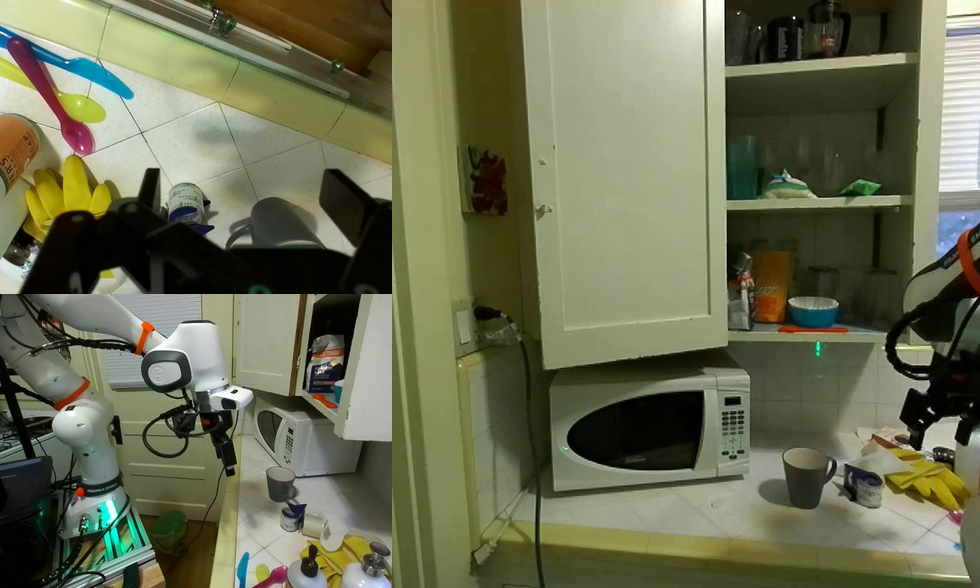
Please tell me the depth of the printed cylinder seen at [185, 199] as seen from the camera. 40.8 centimeters.
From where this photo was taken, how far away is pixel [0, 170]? 29.4 centimeters.
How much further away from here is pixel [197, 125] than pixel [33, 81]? 6.1 centimeters.
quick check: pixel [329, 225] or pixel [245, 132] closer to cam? Pixel [245, 132].
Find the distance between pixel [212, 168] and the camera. 43.1 centimeters.
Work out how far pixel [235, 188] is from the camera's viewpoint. 45.2 centimeters.
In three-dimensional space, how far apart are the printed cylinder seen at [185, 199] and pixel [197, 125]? 10.3 centimeters.
